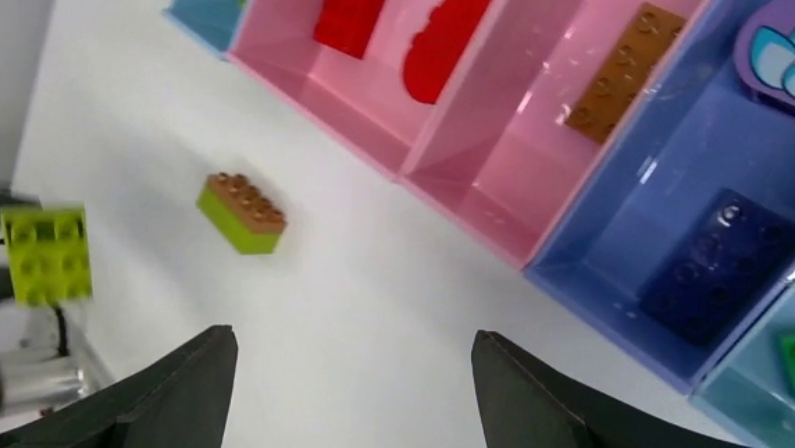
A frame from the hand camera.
For the wide pink tray seen at (491,152) to end up at the orange-brown lego seen at (653,29), does it shift right or left?

right

Tell me if the blue tray seen at (703,138) is up or down from the orange-brown lego seen at (653,29) in this photo.

down

The blue tray seen at (703,138) is fixed in place; which horizontal direction should the wide pink tray seen at (491,152) be shifted to reach it?

right

Looking from the wide pink tray seen at (491,152) in the image, is the orange-brown lego seen at (653,29) up or down?

up

